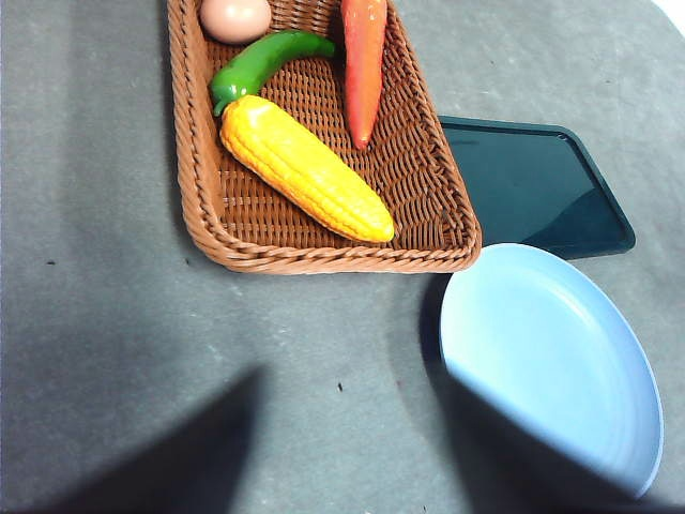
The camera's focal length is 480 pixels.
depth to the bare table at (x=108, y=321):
275 millimeters
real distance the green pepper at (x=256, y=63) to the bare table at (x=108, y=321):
215 millimeters
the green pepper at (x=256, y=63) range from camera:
368 millimeters
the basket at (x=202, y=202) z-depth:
260 millimeters
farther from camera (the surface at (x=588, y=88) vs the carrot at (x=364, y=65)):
the surface at (x=588, y=88)
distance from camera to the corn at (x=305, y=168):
317 millimeters
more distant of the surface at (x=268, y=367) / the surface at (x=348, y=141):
the surface at (x=348, y=141)
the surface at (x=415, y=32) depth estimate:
564 millimeters
